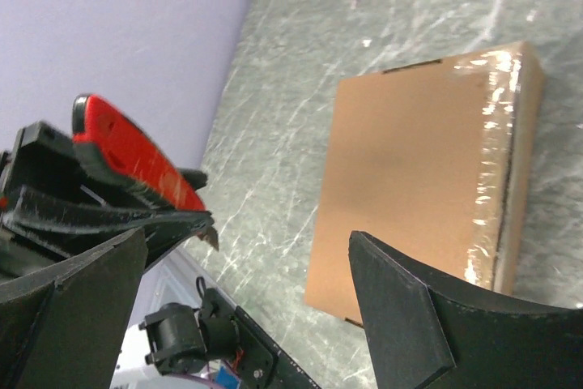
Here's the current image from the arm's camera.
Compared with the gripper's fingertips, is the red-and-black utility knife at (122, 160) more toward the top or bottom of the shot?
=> top
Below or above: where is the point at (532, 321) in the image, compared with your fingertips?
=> below
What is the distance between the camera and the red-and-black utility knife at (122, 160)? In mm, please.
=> 195 millimetres
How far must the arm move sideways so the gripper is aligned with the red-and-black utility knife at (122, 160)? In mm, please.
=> left: 72 millimetres
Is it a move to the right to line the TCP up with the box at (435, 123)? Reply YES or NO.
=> YES
